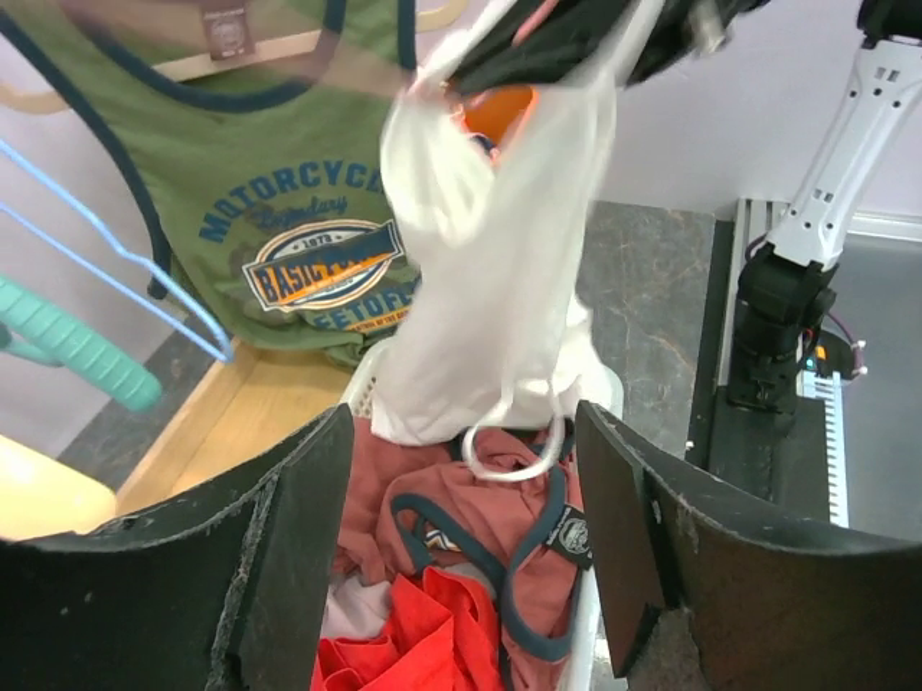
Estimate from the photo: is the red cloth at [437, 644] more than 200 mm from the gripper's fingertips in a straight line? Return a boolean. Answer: True
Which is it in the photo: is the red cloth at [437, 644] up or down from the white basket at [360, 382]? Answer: Down
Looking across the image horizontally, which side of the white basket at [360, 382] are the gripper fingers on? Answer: Right
